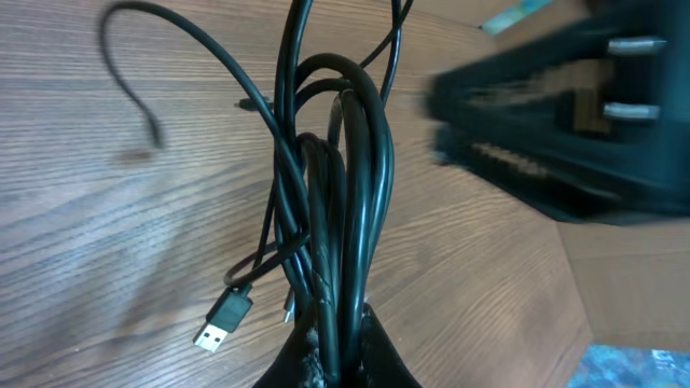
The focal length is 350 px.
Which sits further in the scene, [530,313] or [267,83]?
[530,313]

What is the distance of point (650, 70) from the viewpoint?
10.5 cm

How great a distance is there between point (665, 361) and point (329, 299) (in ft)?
3.51

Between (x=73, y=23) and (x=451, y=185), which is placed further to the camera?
(x=451, y=185)

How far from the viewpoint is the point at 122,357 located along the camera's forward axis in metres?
0.27

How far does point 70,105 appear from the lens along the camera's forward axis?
290 mm

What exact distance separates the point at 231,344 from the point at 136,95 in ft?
0.82

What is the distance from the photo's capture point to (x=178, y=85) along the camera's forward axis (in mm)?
352

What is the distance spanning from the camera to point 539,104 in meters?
0.13

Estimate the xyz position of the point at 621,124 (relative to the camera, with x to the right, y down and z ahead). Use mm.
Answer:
(85, -22, 107)

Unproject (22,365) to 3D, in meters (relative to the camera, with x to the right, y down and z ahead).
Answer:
(-0.222, 0.117, 0.238)

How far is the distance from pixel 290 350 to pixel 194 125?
1.102 ft

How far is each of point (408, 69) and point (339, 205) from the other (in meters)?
0.59

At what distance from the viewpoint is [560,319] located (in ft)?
2.51

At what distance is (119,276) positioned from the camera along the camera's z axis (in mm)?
284

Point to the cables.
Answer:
[346, 216]

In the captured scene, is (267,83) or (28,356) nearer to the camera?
(28,356)

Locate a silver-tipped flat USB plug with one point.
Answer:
[223,321]

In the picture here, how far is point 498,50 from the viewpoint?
0.87 meters
